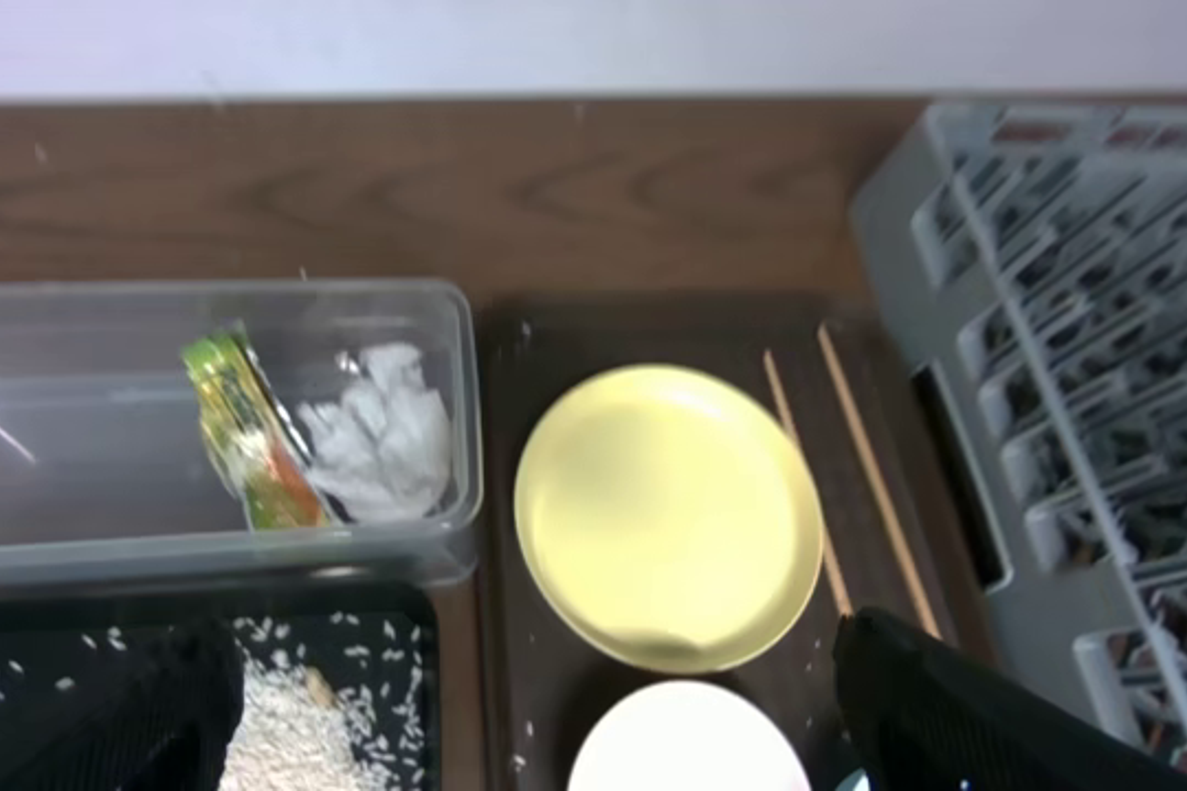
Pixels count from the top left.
Estimate the plate at x=667, y=506's real width, not how big it looks in the image.
18.6 centimeters
What's the z-distance of the dark brown serving tray at x=555, y=341 from the camera?
47.7 centimeters
Tell me the distance from the camera to the plate at x=667, y=506.
43.6 centimeters
Checking: how far is the plate at x=667, y=506 from the dark brown serving tray at x=555, y=341?
13.0 centimeters
